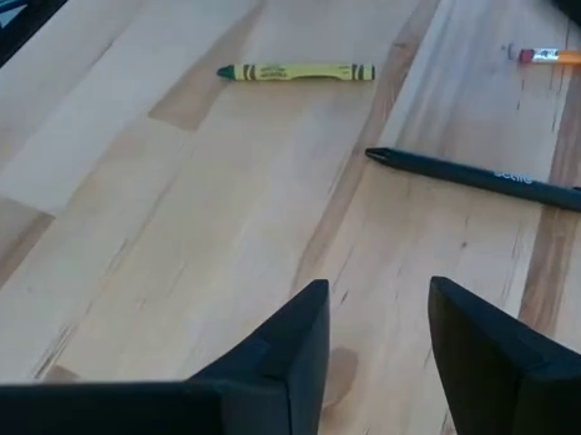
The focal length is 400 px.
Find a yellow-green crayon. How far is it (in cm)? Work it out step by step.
Pixel: (294, 72)
Edge pixels: (216, 72), (374, 72)
Apparent span = 374 − 216 = 158 px
Physical span ≈ 9.0 cm
Distance from the camera = focal length × physical span ÷ apparent span = 400 × 9.0 ÷ 158 = 22.8 cm
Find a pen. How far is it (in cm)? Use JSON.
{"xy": [511, 186], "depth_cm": 19.5}
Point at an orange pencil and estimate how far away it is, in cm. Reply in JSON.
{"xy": [562, 56], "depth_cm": 23.6}
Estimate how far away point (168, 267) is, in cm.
18.7
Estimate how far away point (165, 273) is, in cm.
18.6
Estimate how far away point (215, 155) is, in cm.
21.2
